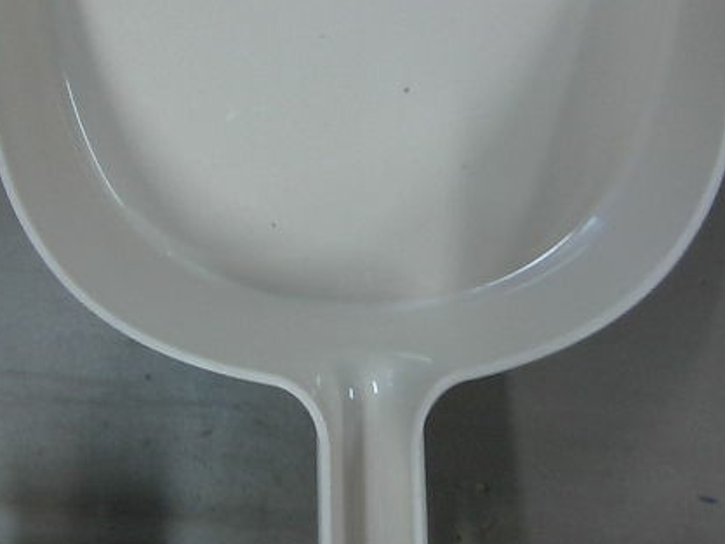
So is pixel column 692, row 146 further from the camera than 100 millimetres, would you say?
Yes.

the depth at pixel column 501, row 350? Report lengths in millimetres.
231 millimetres.

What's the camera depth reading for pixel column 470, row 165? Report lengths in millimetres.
283 millimetres.

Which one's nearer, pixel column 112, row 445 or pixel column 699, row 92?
Pixel column 699, row 92.

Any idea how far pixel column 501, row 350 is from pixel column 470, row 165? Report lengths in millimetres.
79 millimetres.

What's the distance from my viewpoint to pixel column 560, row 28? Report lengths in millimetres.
279 millimetres.

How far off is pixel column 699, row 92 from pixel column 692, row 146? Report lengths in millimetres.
19 millimetres.

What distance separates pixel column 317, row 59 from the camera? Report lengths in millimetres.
280 millimetres.

